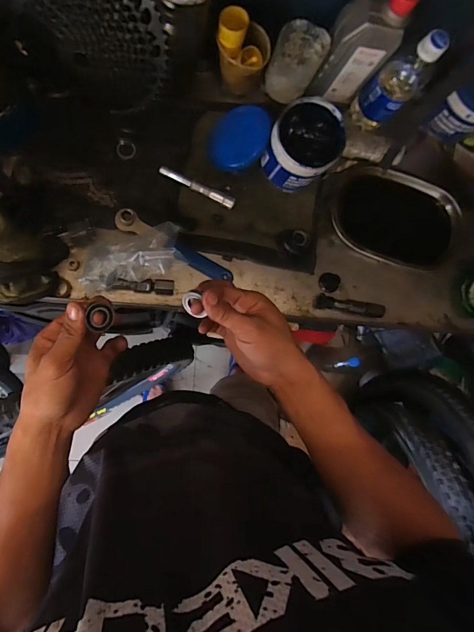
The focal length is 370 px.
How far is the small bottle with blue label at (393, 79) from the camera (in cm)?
54.3
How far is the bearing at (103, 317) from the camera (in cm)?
35.9
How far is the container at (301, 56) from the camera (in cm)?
56.4
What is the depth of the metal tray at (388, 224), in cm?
59.1
